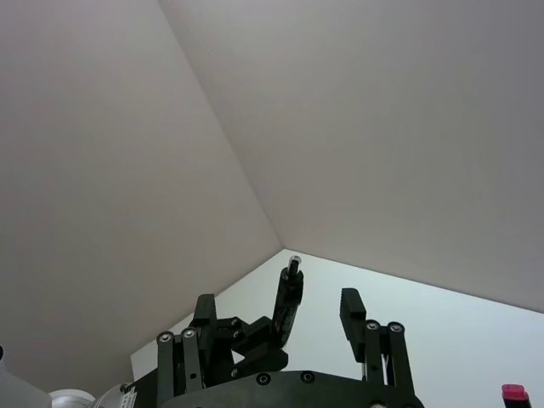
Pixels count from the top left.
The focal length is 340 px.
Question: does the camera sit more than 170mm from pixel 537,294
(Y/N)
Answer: Y.

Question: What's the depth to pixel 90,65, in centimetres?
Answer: 72.0

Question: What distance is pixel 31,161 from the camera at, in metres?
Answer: 0.689

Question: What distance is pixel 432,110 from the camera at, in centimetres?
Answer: 39.1

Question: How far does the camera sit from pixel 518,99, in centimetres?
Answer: 31.5

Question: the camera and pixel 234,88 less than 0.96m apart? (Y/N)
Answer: Y.

